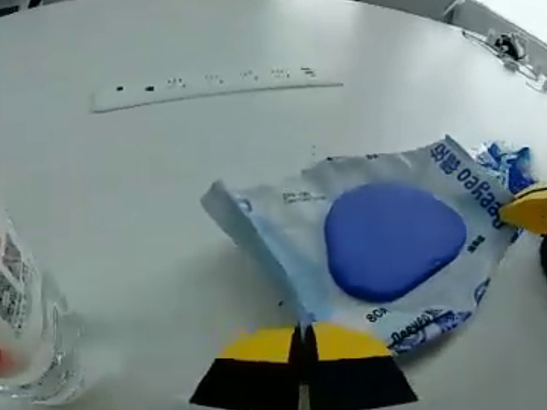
**Question:** What's the distance from my viewpoint to the spot at (411,108), in metres? A rough figure will do. Just the number.
**Answer:** 0.37

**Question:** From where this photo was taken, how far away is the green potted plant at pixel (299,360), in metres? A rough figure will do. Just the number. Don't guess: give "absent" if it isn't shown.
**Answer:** absent

**Question:** Can the camera see the blue pouch right now?
**Answer:** Yes

**Question:** If you stretched a string from the spot at (388,138) straight to the spot at (528,31), how long would it be, in metres? A rough figure will do. Just the number.
**Answer:** 2.21

